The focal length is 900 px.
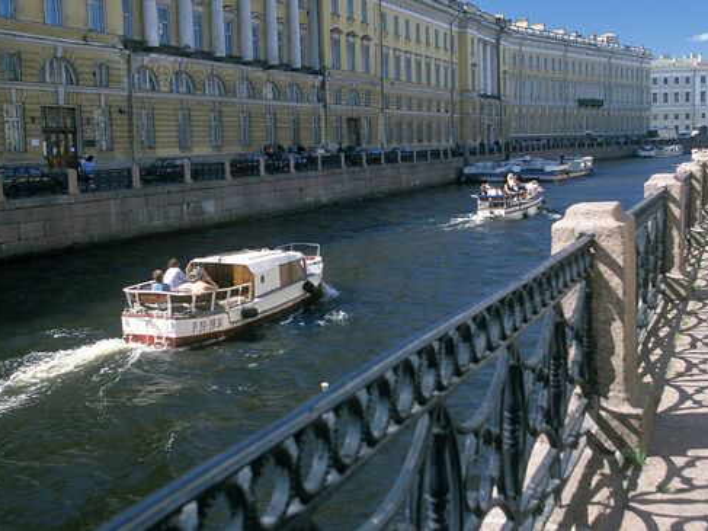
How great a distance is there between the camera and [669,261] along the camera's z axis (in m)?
8.31

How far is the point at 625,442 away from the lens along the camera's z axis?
431 cm

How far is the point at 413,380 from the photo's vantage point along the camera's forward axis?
7.17 ft

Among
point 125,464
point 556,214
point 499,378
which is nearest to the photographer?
point 499,378

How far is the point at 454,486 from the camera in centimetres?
241

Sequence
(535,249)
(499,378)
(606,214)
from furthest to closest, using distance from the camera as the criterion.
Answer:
(535,249)
(606,214)
(499,378)

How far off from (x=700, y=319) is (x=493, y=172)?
167 feet

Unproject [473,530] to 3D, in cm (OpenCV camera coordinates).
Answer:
(34, 76, 257)

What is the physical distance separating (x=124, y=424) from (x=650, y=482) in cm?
816

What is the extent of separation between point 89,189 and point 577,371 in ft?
81.7

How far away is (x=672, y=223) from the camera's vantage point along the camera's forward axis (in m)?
8.18

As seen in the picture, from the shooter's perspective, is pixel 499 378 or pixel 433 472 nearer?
pixel 433 472

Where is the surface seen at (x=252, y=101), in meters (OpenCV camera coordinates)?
(-5.22, -8.44, 46.37)

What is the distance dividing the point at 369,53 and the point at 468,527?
60.7 metres

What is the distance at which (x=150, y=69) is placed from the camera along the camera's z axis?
3912 centimetres

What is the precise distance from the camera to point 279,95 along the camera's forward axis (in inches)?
1932

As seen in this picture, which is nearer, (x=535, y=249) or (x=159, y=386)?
(x=159, y=386)

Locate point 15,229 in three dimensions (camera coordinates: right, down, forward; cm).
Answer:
(-893, -96, 2395)

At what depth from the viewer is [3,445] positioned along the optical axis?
1037cm

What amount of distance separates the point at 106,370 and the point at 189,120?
2949cm

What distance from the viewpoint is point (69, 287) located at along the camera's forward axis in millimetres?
20384

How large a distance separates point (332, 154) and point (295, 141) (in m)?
7.77

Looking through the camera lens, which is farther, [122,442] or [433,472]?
[122,442]
